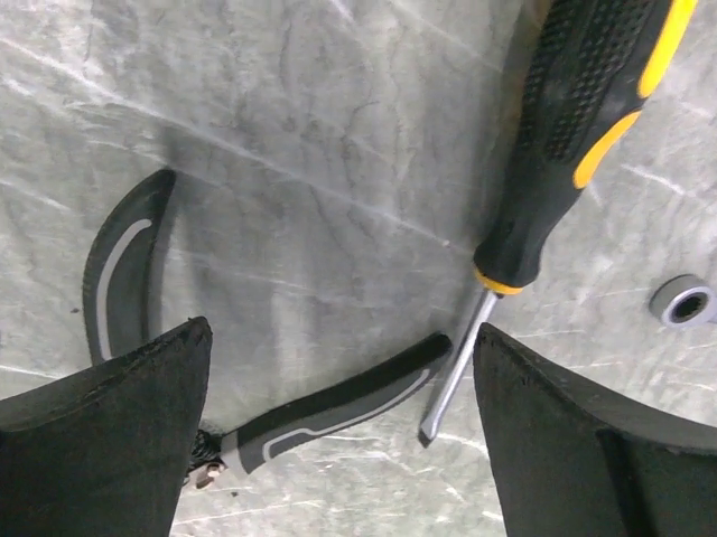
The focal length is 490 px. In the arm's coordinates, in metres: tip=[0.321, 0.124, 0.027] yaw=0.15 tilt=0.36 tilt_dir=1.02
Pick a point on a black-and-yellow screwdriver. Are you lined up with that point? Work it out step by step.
Black-and-yellow screwdriver: at (608, 41)
Where the gripper would land: (331, 293)
Gap right in the image ~ 0.056 m
Gap up in the image ~ 0.083 m
Image right, in the arm's axes = (cos(yaw), sin(yaw)) = (cos(0.15), sin(0.15)) = (0.989, 0.149)
Image up, in the arm's axes = (-sin(yaw), cos(yaw)) = (-0.149, 0.989)
Move = gap right * image right + gap up * image up = 0.056 * (0.989, 0.149) + 0.083 * (-0.149, 0.989) = (0.043, 0.090) m
Goal = tip + move = (0.321, 0.124) + (0.043, 0.090) = (0.364, 0.214) m
Distance to move = sqrt(0.043**2 + 0.090**2) = 0.100 m
Lined up (within 0.02 m)? 0.100 >= 0.02, so no
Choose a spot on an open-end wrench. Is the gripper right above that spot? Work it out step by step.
Open-end wrench: at (688, 307)
Where the gripper would land: (331, 293)
Gap right in the image ~ 0.142 m
Gap up in the image ~ -0.022 m
Image right, in the arm's axes = (cos(yaw), sin(yaw)) = (cos(0.15), sin(0.15)) = (0.989, 0.149)
Image up, in the arm's axes = (-sin(yaw), cos(yaw)) = (-0.149, 0.989)
Move = gap right * image right + gap up * image up = 0.142 * (0.989, 0.149) + (-0.022) * (-0.149, 0.989) = (0.144, -0.001) m
Goal = tip + move = (0.321, 0.124) + (0.144, -0.001) = (0.465, 0.123) m
Distance to move = sqrt(0.144**2 + (-0.001)**2) = 0.144 m
Lined up (within 0.02 m)? 0.144 >= 0.02, so no
